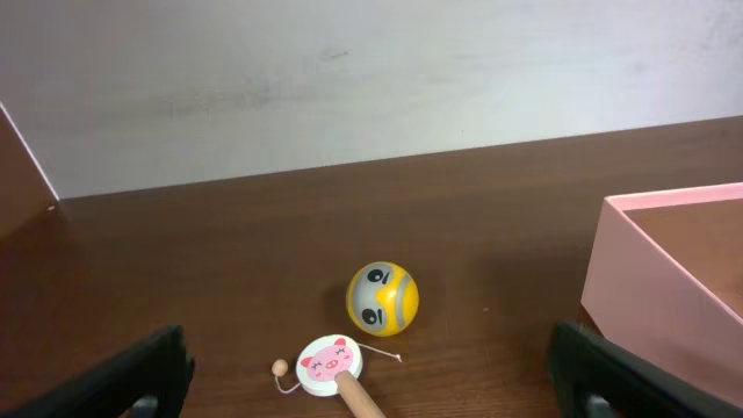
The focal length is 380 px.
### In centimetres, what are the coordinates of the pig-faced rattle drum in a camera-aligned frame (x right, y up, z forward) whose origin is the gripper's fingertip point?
(-3.0, -8.1, 18.6)

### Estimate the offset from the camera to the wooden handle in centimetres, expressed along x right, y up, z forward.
(-1.9, -12.2, 26.3)

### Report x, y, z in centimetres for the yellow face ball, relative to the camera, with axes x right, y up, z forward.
(0.8, -5.9, 28.2)

